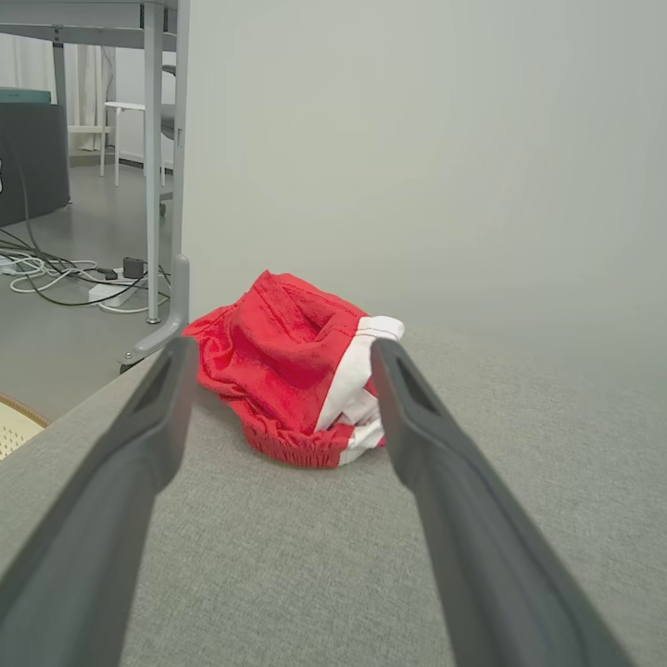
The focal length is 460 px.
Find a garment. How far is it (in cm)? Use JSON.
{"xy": [299, 380], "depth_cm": 30.1}
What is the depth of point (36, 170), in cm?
193.3
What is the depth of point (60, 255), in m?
1.636
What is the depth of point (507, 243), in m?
0.744
